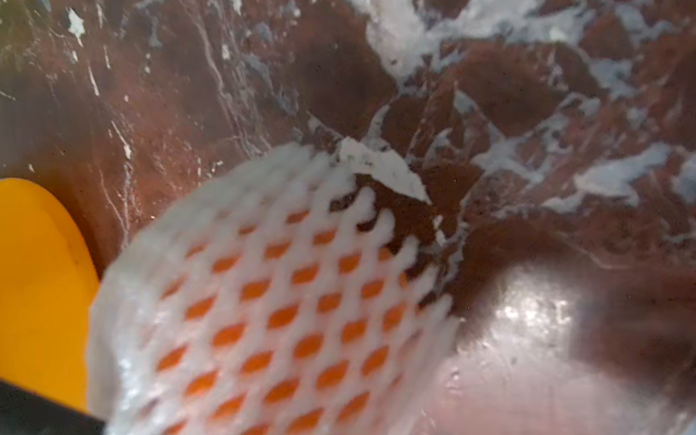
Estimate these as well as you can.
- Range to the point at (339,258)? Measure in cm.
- 12 centimetres.
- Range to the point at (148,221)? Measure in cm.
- 20 centimetres.
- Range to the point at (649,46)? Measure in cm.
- 10 centimetres.
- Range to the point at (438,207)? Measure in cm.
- 13 centimetres.
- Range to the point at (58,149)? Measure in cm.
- 22 centimetres.
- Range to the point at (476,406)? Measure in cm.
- 14 centimetres.
